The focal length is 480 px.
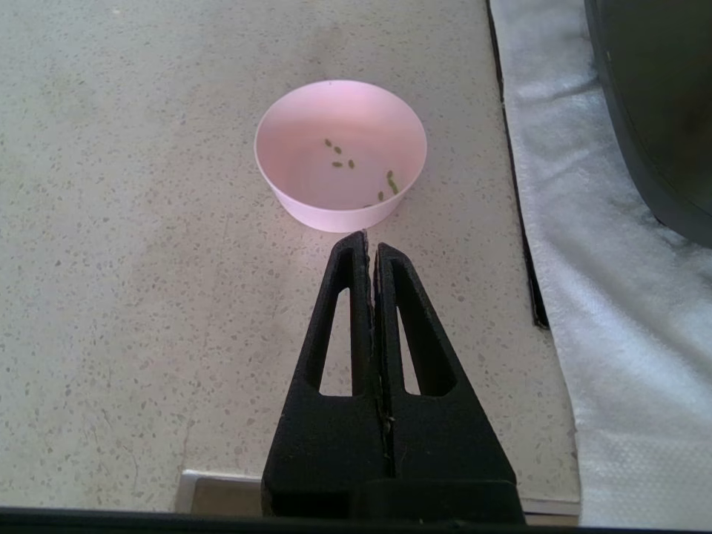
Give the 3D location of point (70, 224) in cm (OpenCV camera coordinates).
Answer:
(-20.6, -3.1, 33.1)

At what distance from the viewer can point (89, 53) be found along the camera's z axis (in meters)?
0.42

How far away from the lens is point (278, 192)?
30.1cm

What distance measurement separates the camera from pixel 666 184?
0.28 meters

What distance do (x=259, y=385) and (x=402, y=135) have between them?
0.20 m

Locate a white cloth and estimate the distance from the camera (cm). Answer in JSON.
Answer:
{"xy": [629, 312], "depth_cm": 31.9}

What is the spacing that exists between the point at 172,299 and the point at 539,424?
0.788 ft

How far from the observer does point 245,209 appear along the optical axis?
34.7 centimetres

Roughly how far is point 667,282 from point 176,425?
325 mm

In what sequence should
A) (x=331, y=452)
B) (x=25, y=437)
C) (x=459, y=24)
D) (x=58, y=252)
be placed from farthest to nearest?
(x=459, y=24) → (x=58, y=252) → (x=25, y=437) → (x=331, y=452)

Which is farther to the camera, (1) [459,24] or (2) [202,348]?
(1) [459,24]

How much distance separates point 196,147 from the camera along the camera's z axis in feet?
1.22

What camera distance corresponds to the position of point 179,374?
28.5cm

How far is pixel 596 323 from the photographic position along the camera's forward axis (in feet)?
1.03

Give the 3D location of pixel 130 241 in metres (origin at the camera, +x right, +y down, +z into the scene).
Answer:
(-0.160, -0.018, 0.328)

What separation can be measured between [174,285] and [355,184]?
0.493ft

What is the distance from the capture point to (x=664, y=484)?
273mm

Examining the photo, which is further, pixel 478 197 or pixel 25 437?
pixel 478 197
